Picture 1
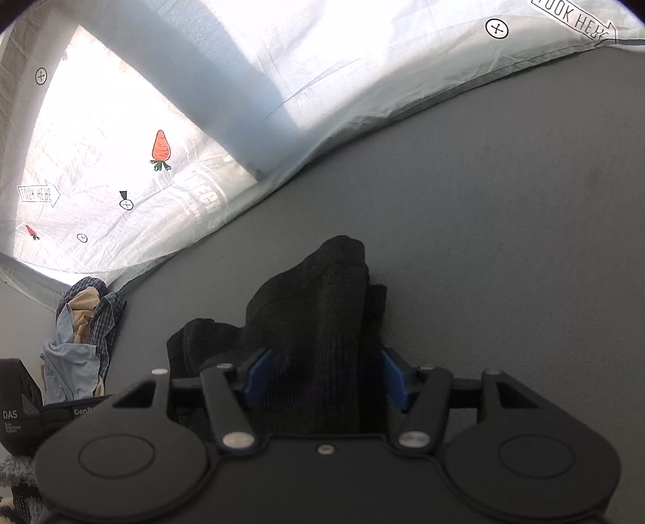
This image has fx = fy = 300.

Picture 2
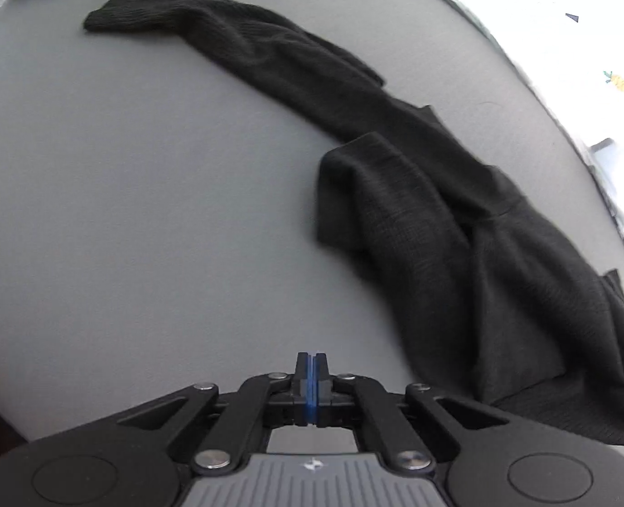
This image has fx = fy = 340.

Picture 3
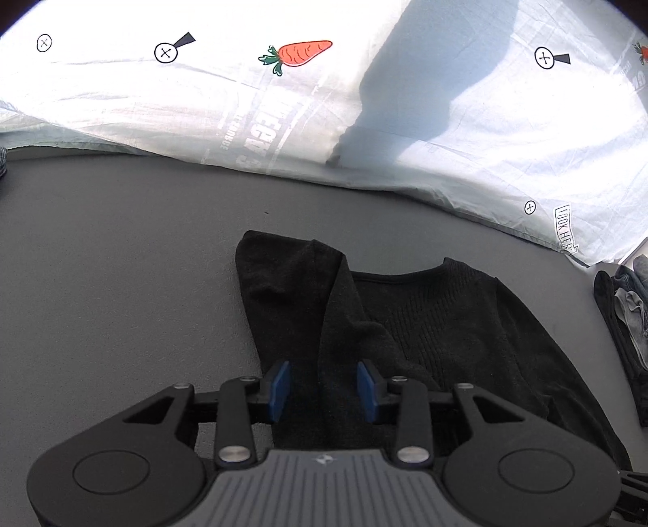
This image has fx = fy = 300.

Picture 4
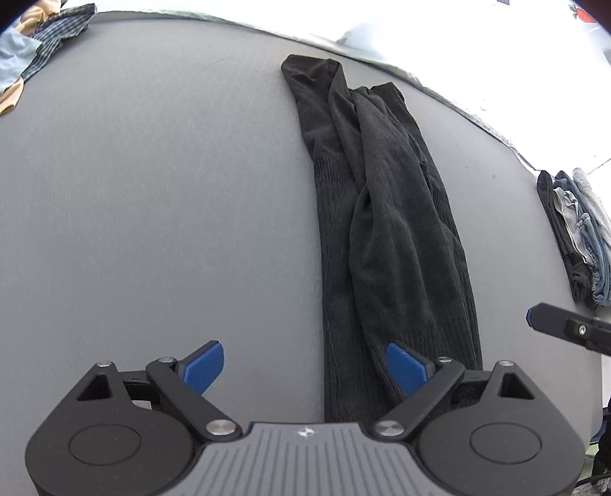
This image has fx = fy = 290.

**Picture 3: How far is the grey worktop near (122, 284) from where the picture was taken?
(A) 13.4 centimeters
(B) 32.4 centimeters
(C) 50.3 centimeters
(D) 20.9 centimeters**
D

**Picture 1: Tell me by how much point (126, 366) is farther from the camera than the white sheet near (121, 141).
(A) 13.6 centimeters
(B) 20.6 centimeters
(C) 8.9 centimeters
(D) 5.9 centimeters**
A

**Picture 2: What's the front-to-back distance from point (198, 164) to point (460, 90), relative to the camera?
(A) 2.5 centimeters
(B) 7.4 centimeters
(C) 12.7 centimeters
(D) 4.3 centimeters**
C

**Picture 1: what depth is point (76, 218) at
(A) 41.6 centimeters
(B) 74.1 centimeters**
A

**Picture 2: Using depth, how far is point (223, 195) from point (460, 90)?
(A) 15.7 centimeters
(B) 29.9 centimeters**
B

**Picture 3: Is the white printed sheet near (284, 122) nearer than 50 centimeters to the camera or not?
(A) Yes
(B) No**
A

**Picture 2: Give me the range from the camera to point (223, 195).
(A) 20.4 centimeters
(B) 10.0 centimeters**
A

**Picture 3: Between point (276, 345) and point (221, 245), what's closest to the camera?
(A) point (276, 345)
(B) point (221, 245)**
A

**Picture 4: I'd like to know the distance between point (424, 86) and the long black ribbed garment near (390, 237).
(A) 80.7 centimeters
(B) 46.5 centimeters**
B

